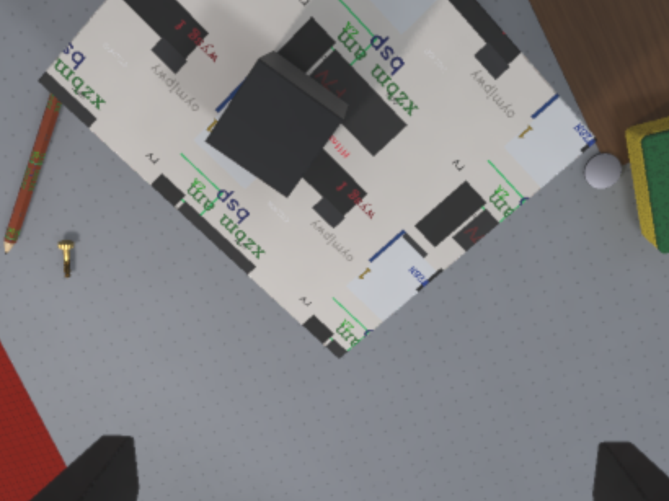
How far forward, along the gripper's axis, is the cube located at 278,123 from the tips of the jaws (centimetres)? 17.7 cm
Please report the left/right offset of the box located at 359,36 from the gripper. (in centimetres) 0.3 cm to the left
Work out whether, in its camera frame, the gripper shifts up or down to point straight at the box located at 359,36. up
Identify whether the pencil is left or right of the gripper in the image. left
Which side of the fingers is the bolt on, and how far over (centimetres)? 18.6 cm to the left
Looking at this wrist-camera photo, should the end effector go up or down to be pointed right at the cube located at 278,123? up
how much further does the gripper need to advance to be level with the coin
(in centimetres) 30.3 cm
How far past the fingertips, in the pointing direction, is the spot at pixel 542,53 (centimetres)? 30.5 cm
